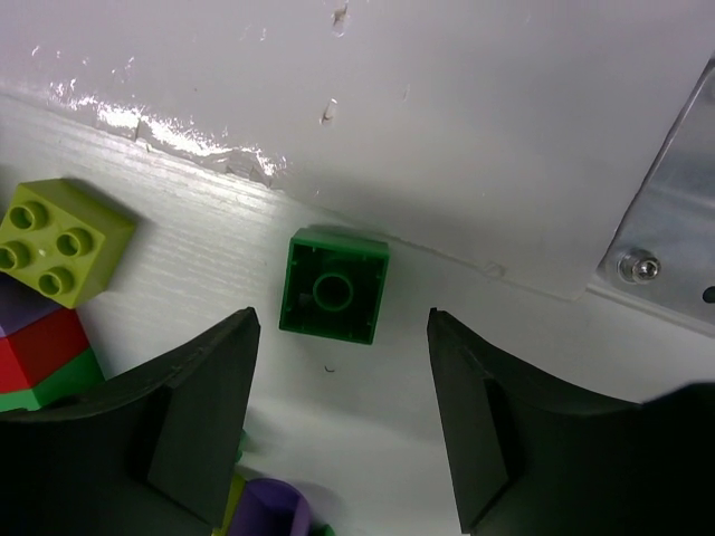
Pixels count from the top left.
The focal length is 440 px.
**Question:** Which way, right or left in the image, would the small dark green lego seen at (336, 270) be shoved if the green brick seen at (63, 242) were pushed straight into it? Return JSON.
**Answer:** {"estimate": "right"}

**Question:** Which way would you flick the small dark green lego seen at (336, 270), left or right from the camera's view, to widen its gap to the green brick seen at (63, 242)? Return JSON.
**Answer:** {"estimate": "right"}

